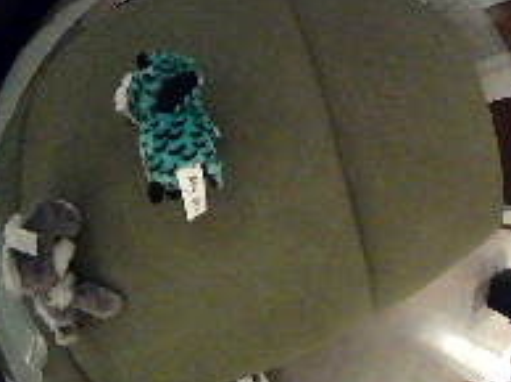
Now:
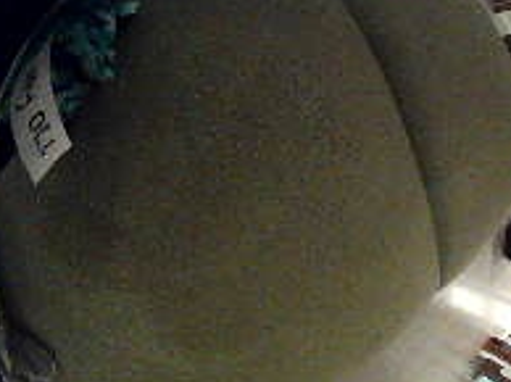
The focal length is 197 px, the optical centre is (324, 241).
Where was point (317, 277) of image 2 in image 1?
[287, 282]
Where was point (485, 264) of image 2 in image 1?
[465, 310]
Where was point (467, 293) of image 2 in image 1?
[444, 336]
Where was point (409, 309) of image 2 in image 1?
[344, 316]
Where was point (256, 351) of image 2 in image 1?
[250, 314]
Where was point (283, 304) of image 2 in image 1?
[268, 292]
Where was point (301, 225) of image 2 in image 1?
[284, 256]
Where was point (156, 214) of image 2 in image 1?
[220, 239]
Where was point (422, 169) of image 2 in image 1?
[359, 234]
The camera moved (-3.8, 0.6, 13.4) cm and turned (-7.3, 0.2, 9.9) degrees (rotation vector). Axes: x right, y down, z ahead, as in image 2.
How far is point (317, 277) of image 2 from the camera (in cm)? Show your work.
In image 1: (287, 282)
Lens distortion: small
With the camera's turn undone = (287, 282) rotated by (7.3, -0.2, -9.9) degrees = (292, 262)
Parallax in x = 292 − 317 = -25 px
Pixels from centre = 292 − 324 = -32 px
Depth = (focal length × move right − pixels from centre × move ahead) ÷ parallax = (197 × (-3.8) − (-32) × 13.4) ÷ (-25) = (-748.6 − (-428.8)) ÷ (-25) = -319.8 ÷ (-25) = 12.8 cm
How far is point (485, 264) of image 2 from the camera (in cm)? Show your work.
In image 1: (465, 310)
Lens distortion: too large to triangulate
Depth by eye ≈ 124.4 cm
